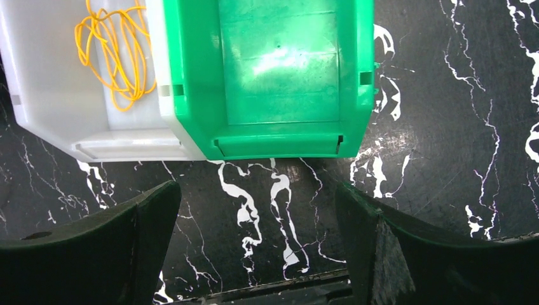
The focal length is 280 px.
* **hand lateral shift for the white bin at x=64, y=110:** 15.6 cm to the left
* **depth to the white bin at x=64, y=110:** 21.9 cm
